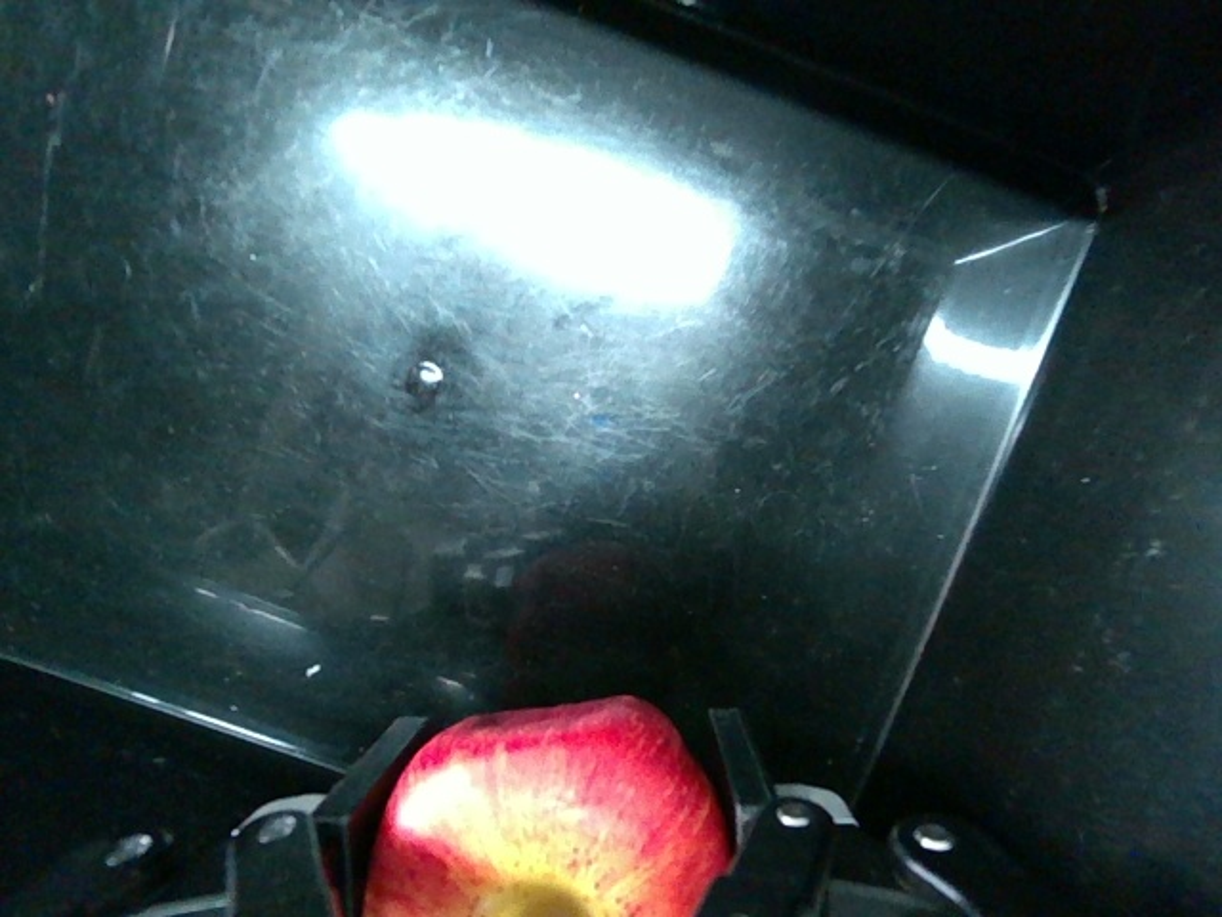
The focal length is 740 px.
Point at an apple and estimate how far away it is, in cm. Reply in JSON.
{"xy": [569, 810], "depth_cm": 12.2}
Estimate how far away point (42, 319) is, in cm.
18.9
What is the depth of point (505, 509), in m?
0.192
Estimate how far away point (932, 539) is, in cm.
19.3
